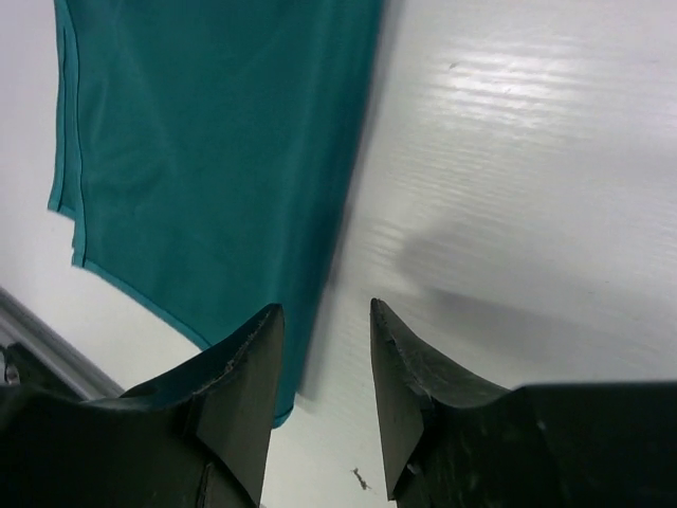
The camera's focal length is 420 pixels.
Input: Please determine whether the point at (401, 479) is closer to the camera than the point at (153, 107).
Output: Yep
Input: Next, the distance between the point at (401, 479) and the point at (153, 107). Tell me briefly.
Output: Roughly 23.9cm.
Input: What's the distance to the point at (289, 182) from the camera position? Tell me briefly.
Output: 19.4cm, roughly.
Input: Find the depth of the point at (387, 315). Answer in a sentence.
Output: It's roughly 12.6cm from the lens.
